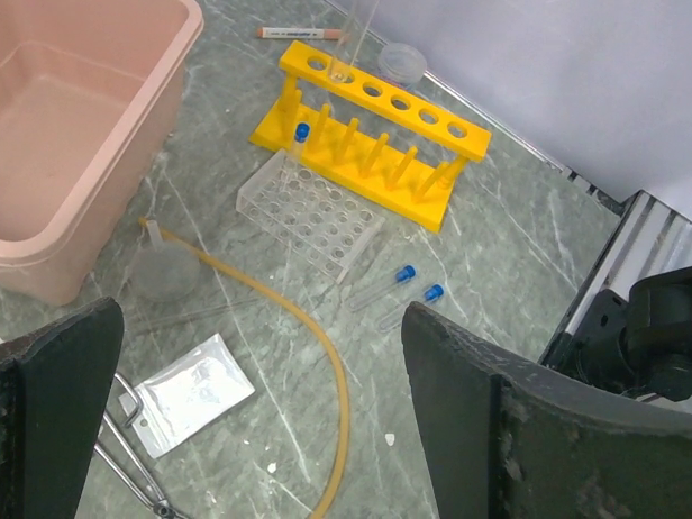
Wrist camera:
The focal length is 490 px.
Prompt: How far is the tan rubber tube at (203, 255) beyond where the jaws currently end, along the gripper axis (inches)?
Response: Roughly 8.4 in ahead of the tips.

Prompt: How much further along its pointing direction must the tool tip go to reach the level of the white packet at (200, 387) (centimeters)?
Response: 8.6 cm ahead.

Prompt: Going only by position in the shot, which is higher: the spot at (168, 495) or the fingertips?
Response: In the shot, the fingertips appear higher than the spot at (168, 495).

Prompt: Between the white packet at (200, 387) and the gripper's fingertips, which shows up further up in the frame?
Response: The gripper's fingertips are further up in the frame.

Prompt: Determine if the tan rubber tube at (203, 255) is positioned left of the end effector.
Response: Yes

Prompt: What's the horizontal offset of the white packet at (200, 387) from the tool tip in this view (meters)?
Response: 0.061 m left.

